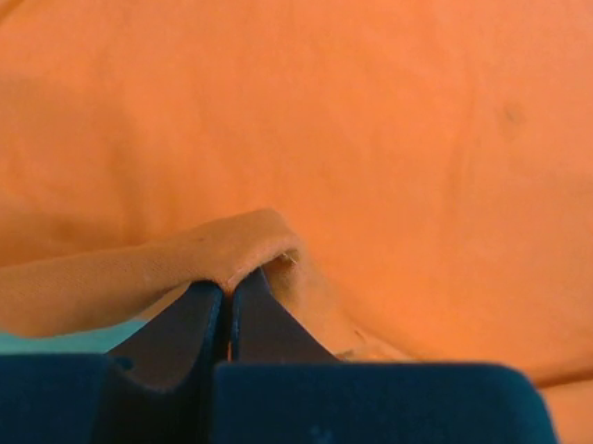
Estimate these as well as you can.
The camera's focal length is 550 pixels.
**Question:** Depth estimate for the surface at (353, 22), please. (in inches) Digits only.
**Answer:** 12.0

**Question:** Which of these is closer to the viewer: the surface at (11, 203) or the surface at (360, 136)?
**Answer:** surface at (11, 203)

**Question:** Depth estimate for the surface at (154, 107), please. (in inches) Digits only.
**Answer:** 10.2

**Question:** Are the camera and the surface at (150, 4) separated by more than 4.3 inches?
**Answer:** yes

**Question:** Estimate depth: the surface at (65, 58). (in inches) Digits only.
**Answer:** 9.4

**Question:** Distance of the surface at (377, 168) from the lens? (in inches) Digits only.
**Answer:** 12.3

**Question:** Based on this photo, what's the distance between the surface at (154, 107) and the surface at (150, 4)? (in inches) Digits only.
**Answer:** 2.0

